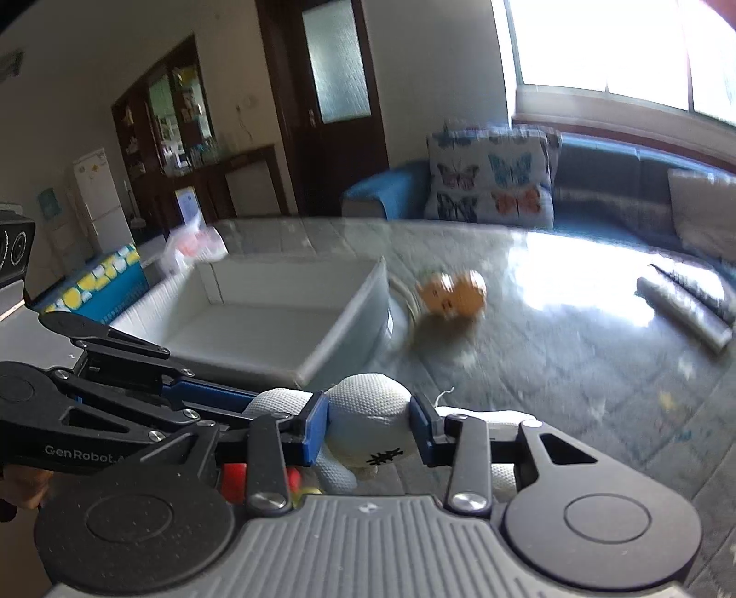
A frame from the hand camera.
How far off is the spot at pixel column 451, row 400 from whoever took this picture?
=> Maybe 26.6 centimeters.
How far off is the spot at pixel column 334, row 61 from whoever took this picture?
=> Maybe 205.0 centimeters.
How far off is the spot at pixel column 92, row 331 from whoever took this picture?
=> Maybe 15.3 centimeters.
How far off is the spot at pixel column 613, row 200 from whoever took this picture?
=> Maybe 130.0 centimeters.
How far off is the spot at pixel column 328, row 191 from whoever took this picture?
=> Maybe 257.1 centimeters.
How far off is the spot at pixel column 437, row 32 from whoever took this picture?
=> Maybe 138.0 centimeters.
